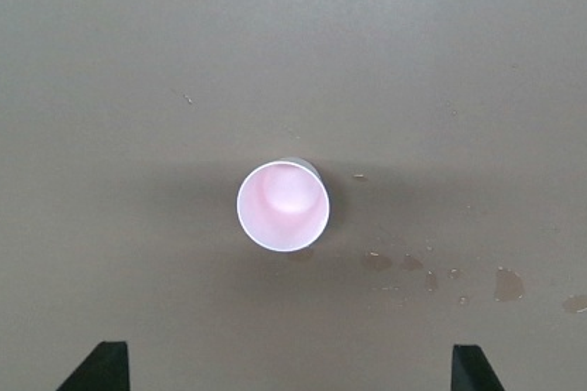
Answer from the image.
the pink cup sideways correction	left 3 cm
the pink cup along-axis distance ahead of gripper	36 cm
